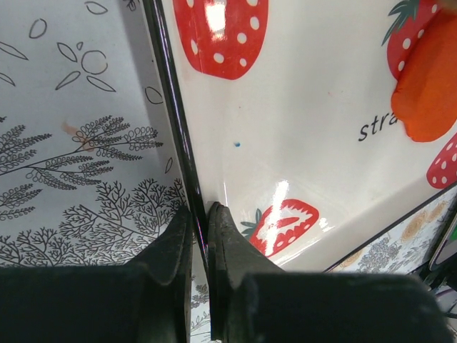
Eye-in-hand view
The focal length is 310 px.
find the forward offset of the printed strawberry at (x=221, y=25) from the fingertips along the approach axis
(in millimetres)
33
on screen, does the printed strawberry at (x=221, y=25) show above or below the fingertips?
above
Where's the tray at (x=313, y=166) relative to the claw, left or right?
right
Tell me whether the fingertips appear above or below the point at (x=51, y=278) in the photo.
above
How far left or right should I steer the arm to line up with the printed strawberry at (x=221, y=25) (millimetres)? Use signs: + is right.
7
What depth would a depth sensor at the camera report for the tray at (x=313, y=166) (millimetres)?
184
